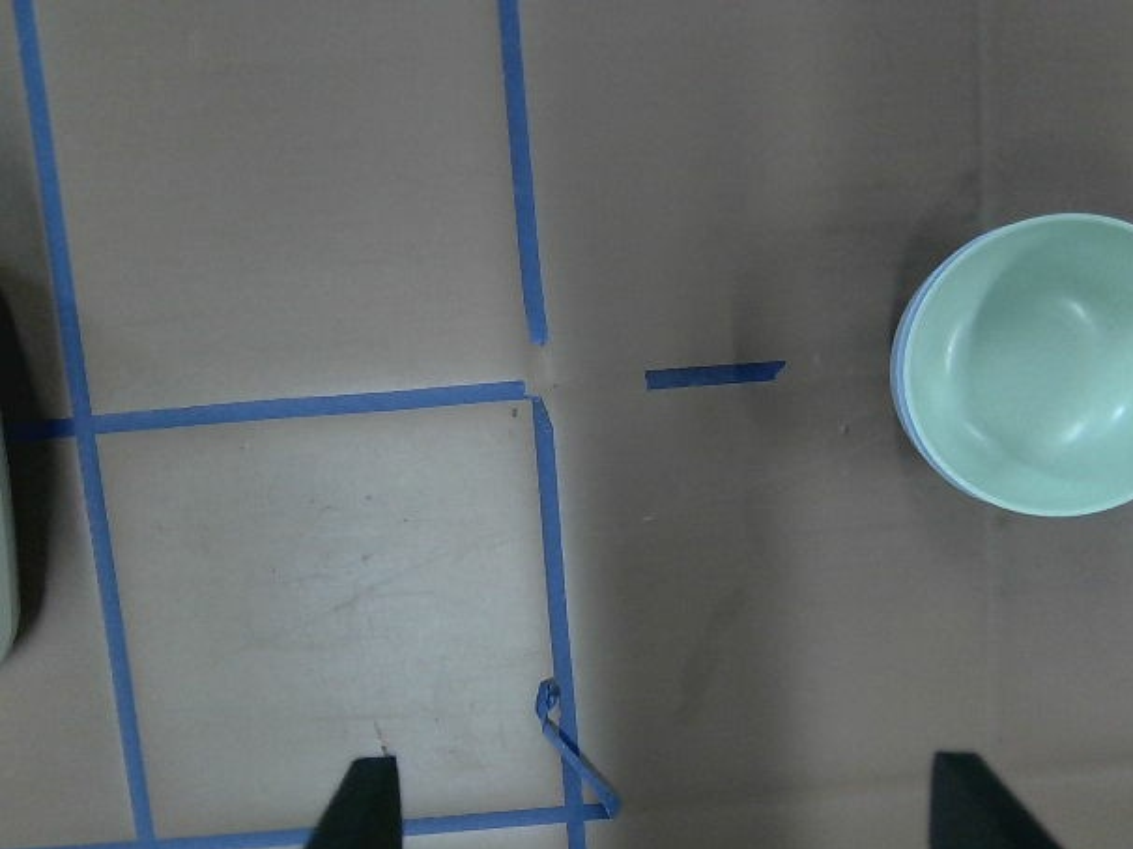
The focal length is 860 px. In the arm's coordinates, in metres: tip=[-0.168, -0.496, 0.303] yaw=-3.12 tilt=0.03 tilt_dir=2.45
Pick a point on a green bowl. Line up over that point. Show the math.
Green bowl: pixel (1055, 365)
Where the gripper would land: (615, 489)
Error right in the picture ≈ 0.227 m
Error up in the picture ≈ 0.064 m
Picture right, in the arm's axes = (cos(yaw), sin(yaw)) = (cos(-3.12), sin(-3.12)) = (-1.000, -0.022)
Picture up, in the arm's axes = (-sin(yaw), cos(yaw)) = (0.022, -1.000)
Move = error right * picture right + error up * picture up = 0.227 * (-1.000, -0.022) + 0.064 * (0.022, -1.000) = (-0.226, -0.069) m
New position = tip + move = (-0.168, -0.496) + (-0.226, -0.069) = (-0.394, -0.565) m
Distance to move = sqrt((-0.226)^2 + (-0.069)^2) = 0.236 m
Lined up before moving (within 0.02 m)? 0.236 >= 0.02, so no
